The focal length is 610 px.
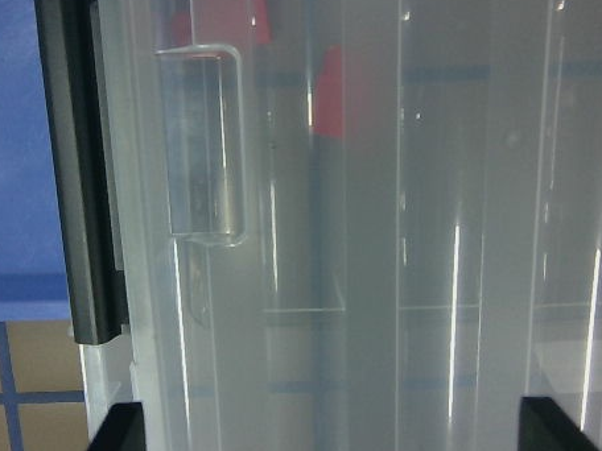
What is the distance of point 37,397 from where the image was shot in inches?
18.54

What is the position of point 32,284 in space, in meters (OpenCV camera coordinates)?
(-0.192, 0.042, 0.434)

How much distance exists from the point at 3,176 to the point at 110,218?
208mm

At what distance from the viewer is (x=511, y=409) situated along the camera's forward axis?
10.85 inches

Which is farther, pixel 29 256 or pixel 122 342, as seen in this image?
pixel 29 256

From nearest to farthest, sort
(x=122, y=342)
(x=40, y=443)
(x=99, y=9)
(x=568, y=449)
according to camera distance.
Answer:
1. (x=568, y=449)
2. (x=99, y=9)
3. (x=122, y=342)
4. (x=40, y=443)

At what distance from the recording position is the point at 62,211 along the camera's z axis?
9.90 inches

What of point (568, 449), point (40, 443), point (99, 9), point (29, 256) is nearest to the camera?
point (568, 449)

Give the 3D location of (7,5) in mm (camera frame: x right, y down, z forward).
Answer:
(-192, -144, 388)

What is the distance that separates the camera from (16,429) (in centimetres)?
47.8

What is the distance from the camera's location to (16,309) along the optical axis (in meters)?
0.423

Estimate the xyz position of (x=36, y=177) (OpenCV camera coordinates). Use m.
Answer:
(-0.185, -0.034, 0.420)

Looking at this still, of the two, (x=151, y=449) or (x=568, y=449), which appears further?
(x=151, y=449)

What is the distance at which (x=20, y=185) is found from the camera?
421 mm

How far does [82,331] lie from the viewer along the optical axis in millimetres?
264

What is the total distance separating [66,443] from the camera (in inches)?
19.05

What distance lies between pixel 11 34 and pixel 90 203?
0.696 feet

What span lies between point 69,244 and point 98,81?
69mm

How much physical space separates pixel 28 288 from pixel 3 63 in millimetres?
156

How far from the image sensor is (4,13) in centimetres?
38.9

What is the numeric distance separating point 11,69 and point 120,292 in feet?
0.724

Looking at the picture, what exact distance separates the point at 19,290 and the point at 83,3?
10.43 inches
